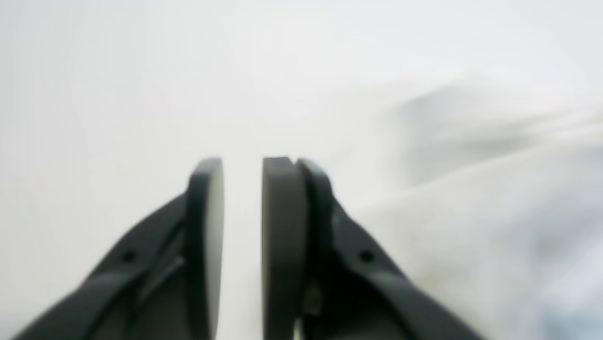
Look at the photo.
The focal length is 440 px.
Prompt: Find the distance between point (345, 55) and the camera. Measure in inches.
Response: 13.0 in.

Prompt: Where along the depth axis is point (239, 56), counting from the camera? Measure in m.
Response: 0.333 m.

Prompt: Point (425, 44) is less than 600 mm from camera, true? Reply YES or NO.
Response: YES.

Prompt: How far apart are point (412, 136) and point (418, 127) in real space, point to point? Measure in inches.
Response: 0.3 in.

